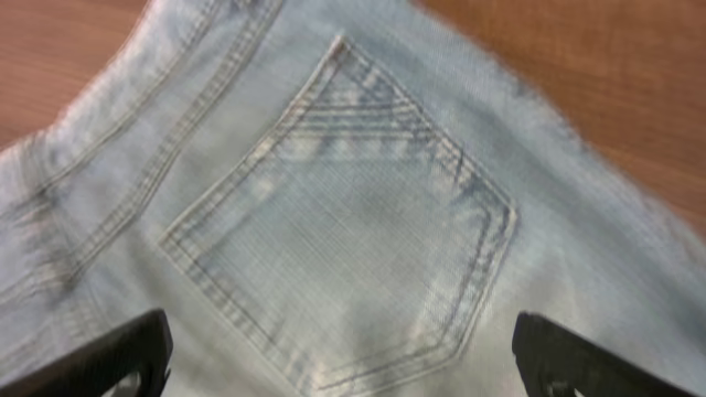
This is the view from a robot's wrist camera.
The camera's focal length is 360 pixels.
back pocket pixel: 343,221
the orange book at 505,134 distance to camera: No orange book in view
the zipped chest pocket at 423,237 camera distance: Not in frame
